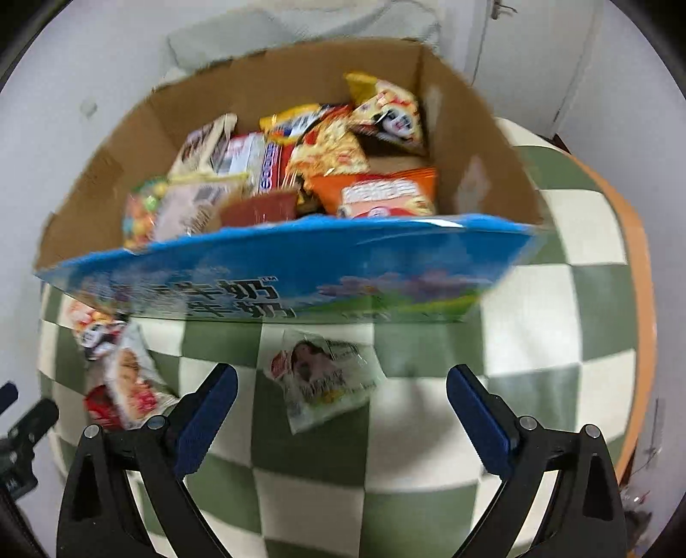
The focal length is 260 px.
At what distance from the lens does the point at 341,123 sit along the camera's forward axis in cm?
19.5

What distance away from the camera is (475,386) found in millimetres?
86

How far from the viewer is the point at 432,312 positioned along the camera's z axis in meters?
0.149

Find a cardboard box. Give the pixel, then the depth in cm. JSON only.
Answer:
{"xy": [472, 142], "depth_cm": 12.6}

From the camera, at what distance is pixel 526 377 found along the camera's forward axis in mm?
137

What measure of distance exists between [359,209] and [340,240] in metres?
0.076

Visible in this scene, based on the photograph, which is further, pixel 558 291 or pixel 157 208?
pixel 157 208

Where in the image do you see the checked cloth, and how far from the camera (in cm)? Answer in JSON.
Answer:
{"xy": [536, 309], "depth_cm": 14.6}

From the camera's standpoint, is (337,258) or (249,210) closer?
(337,258)

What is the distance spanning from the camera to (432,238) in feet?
0.252

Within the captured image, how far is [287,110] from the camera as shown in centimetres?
24.4

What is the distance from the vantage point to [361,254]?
0.087m

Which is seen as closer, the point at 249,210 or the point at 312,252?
the point at 312,252

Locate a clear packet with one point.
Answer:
(322, 378)

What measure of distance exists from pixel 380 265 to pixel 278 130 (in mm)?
195

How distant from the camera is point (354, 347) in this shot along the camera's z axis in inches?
5.99

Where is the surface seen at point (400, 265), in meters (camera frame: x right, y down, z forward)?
(0.021, -0.009, 0.094)

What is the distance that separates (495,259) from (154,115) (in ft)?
1.236

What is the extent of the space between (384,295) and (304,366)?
6.2cm

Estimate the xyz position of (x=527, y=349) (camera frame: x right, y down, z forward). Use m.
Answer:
(0.125, 0.039, 0.143)
